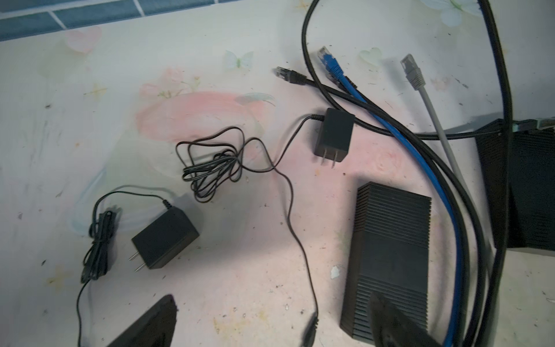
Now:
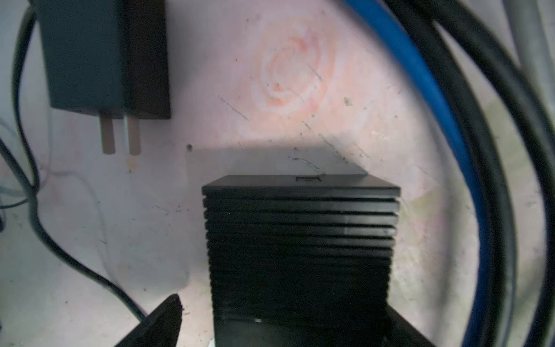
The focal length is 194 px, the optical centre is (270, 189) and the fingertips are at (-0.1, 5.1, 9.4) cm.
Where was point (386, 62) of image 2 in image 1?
[417, 169]
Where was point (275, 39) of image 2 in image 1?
[382, 151]
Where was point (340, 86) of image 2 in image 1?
[403, 171]
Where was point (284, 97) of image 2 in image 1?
[383, 168]
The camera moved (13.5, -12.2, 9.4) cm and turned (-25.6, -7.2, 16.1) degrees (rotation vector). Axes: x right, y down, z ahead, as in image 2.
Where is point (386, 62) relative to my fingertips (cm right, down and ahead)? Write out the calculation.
Match in image 1: (417, 169)
Lens distortion: small
Without the rotation = (417, 169) rotated by (25.6, 7.2, -16.1) degrees = (473, -4)
Shift in x = 473 - 386 = 87 px
Pixels from centre = 473 - 270 = 203 px
Depth = (focal length · move right - pixels from centre · move ahead) / shift = (194 · 13.5 - 203 · 9.4) / 87 = (2619 - 1908.2) / 87 = 710.8 / 87 = 8.2 cm
Right of the camera ≈ 4.9 cm
Down from the camera ≈ -5.0 cm
From the fingertips = (right, down, depth) - fingertips = (4.9, -5.0, 8.2) - (-0.1, 5.1, 9.4) = (5.0, -10.1, -1.2) cm
Between the fingers? no
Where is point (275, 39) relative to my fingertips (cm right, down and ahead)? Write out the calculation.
Match in image 1: (382, 151)
Lens distortion: small
Without the rotation = (382, 151) rotated by (25.6, 7.2, -16.1) degrees = (420, -16)
Shift in x = 420 - 275 = 145 px
Pixels from centre = 420 - 270 = 150 px
Depth = (focal length · move right - pixels from centre · move ahead) / shift = (194 · 13.5 - 150 · 9.4) / 145 = (2619 - 1410) / 145 = 1209 / 145 = 8.3 cm
Right of the camera ≈ 0.2 cm
Down from the camera ≈ -6.0 cm
From the fingertips = (right, down, depth) - fingertips = (0.2, -6.0, 8.3) - (-0.1, 5.1, 9.4) = (0.3, -11.1, -1.1) cm
Between the fingers? no
